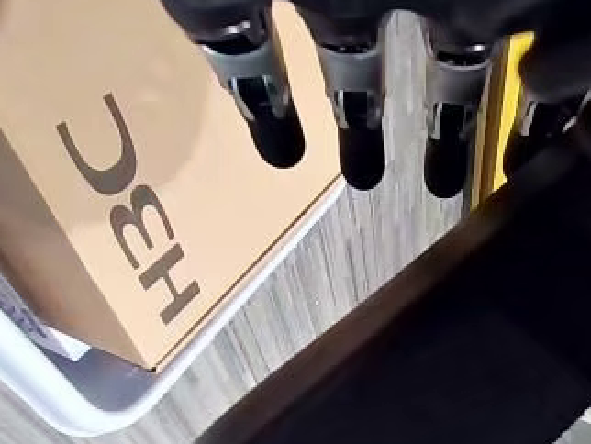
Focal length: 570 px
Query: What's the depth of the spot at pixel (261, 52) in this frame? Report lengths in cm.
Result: 13.0
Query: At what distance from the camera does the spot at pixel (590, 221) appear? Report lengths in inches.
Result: 3.9
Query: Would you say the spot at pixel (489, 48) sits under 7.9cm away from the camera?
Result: no
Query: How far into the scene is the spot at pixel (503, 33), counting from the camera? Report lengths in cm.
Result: 6.6
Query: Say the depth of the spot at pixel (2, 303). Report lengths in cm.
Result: 38.6
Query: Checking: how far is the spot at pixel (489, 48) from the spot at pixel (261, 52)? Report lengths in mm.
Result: 47
